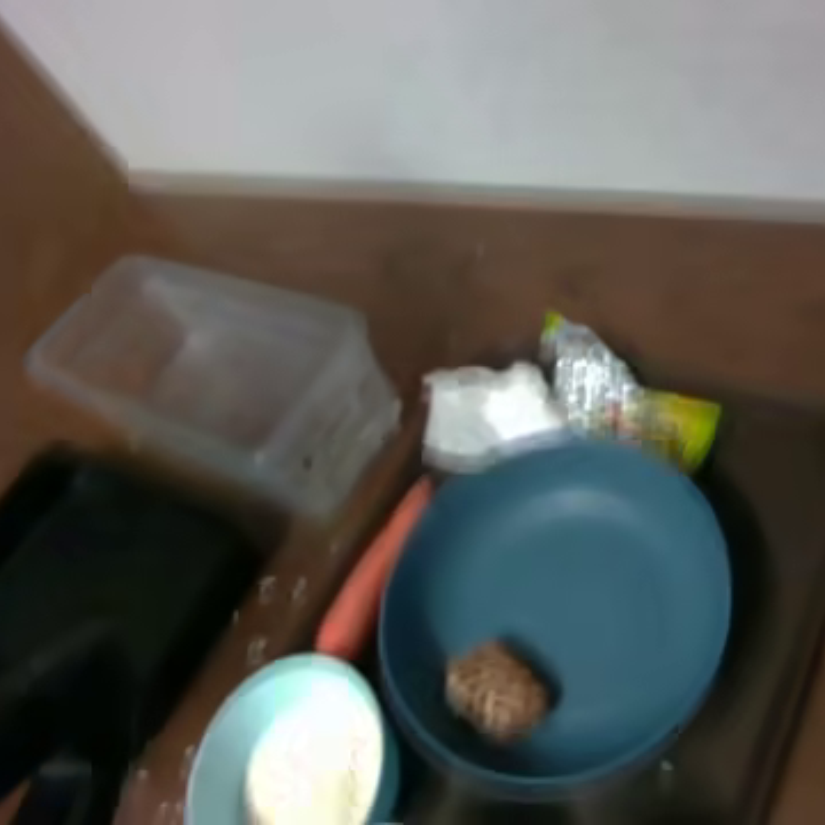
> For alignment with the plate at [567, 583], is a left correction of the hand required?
no
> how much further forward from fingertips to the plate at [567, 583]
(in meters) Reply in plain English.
Measured along the approach axis, the fingertips are short of the plate at [567, 583] by 0.301 m.
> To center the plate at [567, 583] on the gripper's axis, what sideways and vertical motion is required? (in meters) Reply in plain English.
The in-plane displacement from the gripper axis to the plate at [567, 583] amounts to 0.024 m to the right and 0.217 m down.
